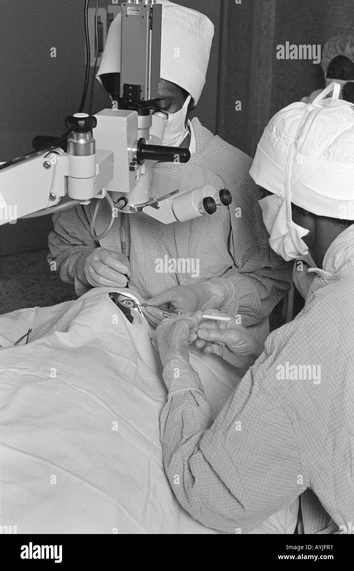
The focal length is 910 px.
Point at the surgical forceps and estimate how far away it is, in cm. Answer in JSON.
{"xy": [146, 305], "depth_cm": 200.9}
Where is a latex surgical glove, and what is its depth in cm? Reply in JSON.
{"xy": [197, 295], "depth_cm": 206.3}
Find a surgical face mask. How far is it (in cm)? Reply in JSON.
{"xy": [282, 229], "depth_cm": 175.4}
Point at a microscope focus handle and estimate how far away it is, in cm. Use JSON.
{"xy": [161, 153], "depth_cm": 159.4}
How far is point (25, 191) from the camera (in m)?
1.40
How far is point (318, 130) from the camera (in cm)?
165.1
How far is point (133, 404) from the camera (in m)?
1.73
